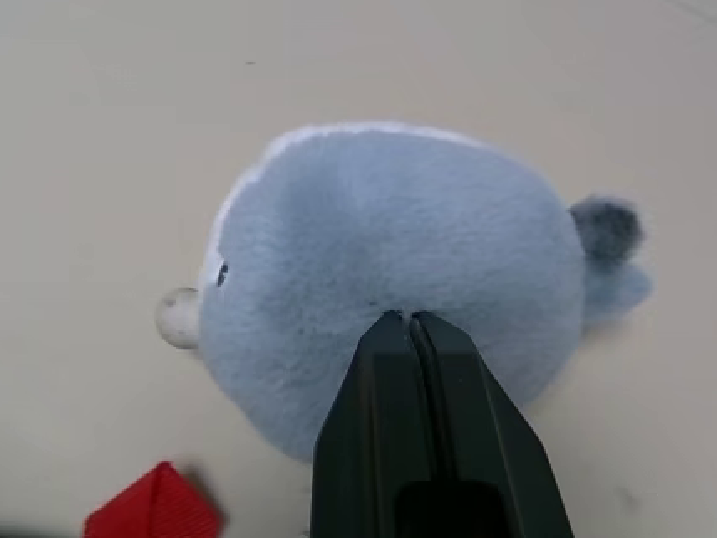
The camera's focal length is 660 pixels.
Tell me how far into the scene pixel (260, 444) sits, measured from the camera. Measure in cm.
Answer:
approx. 16.0 cm
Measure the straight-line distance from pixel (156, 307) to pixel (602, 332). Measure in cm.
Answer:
approx. 12.3 cm
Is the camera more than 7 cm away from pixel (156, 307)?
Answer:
yes
